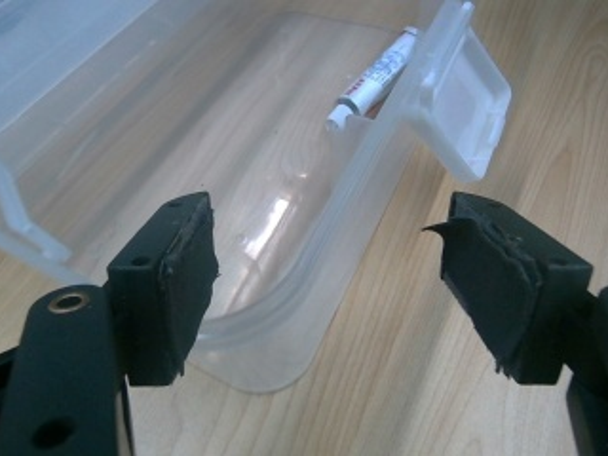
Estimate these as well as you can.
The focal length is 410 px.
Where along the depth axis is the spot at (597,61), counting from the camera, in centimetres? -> About 31 cm.
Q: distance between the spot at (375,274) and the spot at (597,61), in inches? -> About 10 in.
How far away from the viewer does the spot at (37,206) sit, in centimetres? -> About 27 cm.
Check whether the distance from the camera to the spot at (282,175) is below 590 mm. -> Yes.
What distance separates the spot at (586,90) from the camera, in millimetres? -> About 292 mm.
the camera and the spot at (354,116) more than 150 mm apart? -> Yes.
